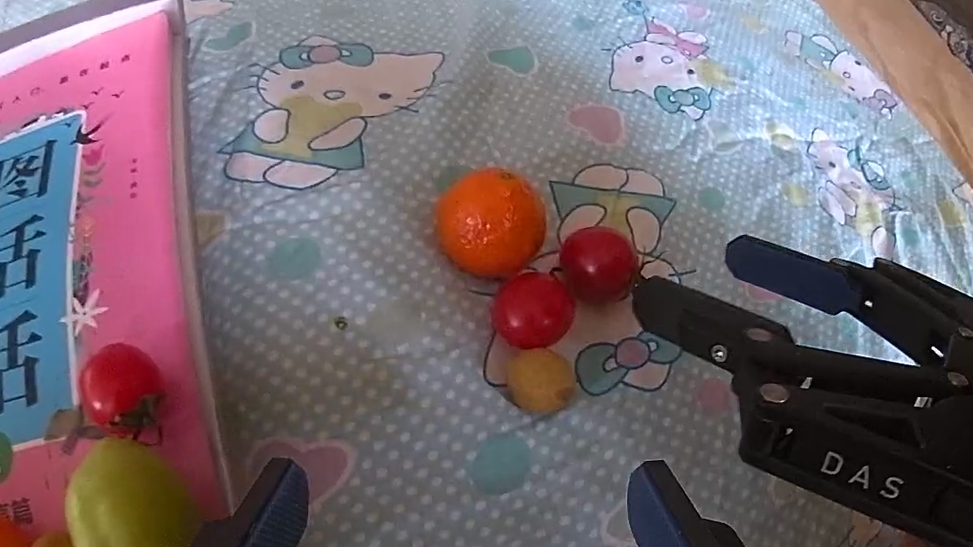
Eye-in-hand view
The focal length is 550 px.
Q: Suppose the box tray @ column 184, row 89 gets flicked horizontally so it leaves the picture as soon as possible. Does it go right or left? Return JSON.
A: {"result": "left"}
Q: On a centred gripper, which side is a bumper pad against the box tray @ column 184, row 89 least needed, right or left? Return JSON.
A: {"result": "right"}
